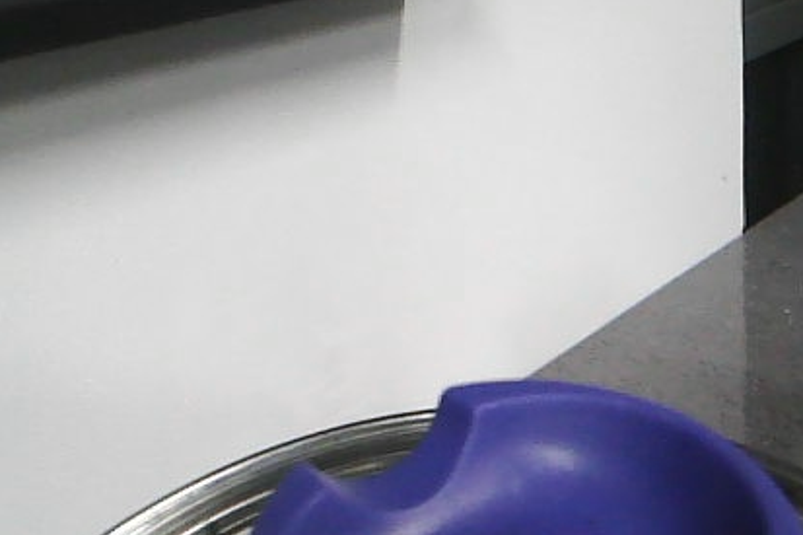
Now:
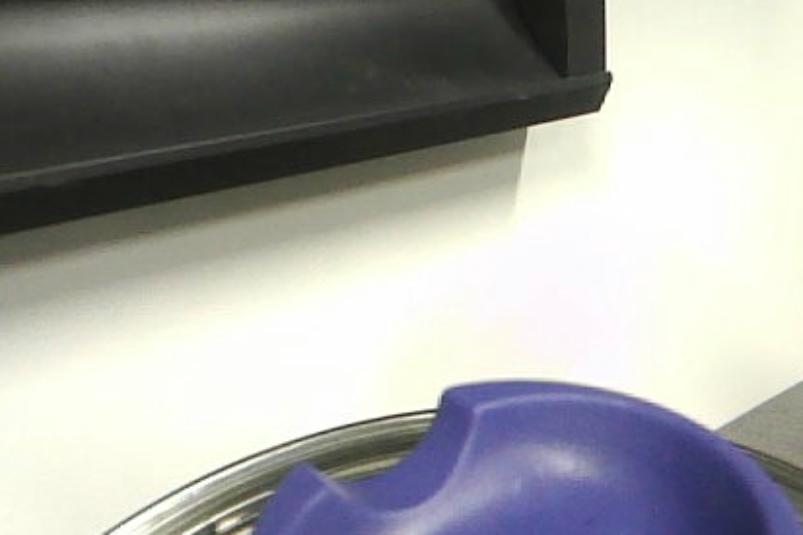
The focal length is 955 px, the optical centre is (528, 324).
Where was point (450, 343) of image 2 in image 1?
[333, 232]
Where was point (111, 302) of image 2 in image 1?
out of view
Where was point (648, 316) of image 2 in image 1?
[547, 195]
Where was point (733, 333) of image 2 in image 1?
[635, 211]
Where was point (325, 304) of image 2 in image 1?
[184, 191]
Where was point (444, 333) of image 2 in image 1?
[326, 221]
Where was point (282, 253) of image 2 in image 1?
[126, 132]
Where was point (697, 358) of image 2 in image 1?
[599, 239]
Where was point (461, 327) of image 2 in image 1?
[345, 214]
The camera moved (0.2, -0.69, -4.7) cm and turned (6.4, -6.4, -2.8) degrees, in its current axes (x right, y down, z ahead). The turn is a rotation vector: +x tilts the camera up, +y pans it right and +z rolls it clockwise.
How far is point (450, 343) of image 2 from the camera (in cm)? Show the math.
Same point in image 1: (333, 232)
Lens distortion: small
With the camera's turn undone = (333, 232) rotated by (-6.4, 6.4, 2.8) degrees = (445, 333)
Parallax in y = 333 - 343 = -10 px
Pixels from centre = 333 - 324 = 9 px
Depth = (focal length * move down - pixels from centre * move ahead) / parallax = (955 * (-0.69) - 9 * (-4.7)) / (-10) = (-658.95 - (-42.3)) / (-10) = -616.65 / (-10) = 61.7 cm
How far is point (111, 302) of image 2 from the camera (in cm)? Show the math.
Same point in image 1: out of view, so can't triangulate
Depth ~ 46.2 cm
